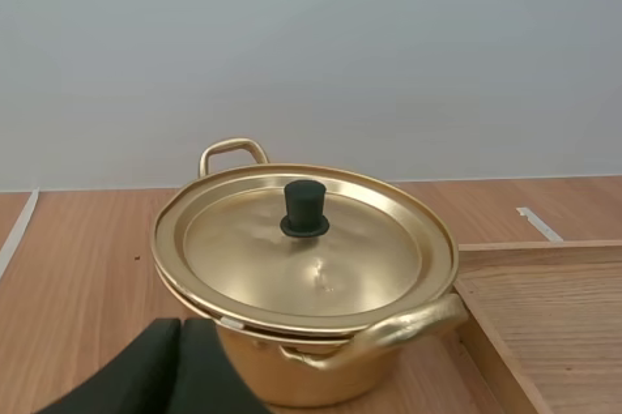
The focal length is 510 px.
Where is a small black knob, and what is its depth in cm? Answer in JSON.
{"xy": [302, 207], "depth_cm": 27.0}
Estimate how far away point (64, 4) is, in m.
0.403
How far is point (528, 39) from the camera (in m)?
0.442
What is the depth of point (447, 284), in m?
0.246
